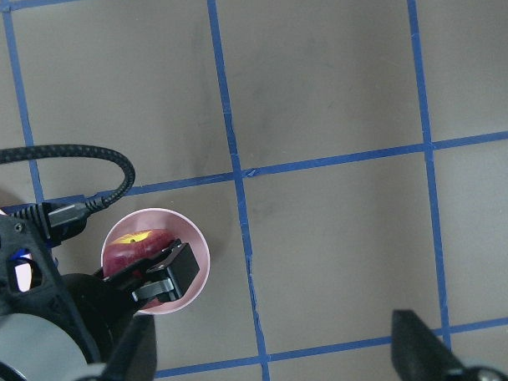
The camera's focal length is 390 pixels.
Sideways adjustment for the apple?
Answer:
11.4 centimetres to the left, more or less.
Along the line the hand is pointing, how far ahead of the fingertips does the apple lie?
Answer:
The apple: 22.1 centimetres.
